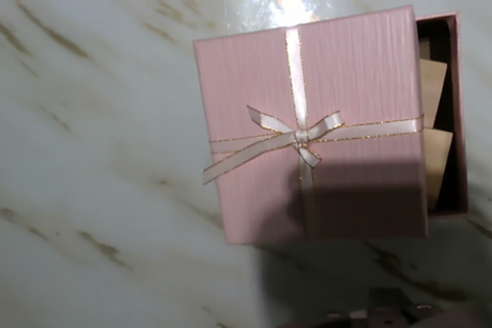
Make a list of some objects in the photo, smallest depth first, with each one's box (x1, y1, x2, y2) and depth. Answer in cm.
1. pink gift box: [194, 7, 428, 243], 31.7 cm
2. beige wooden block: [423, 130, 453, 209], 35.1 cm
3. beige wooden block: [420, 60, 447, 128], 35.2 cm
4. beige wooden block: [419, 38, 430, 60], 39.4 cm

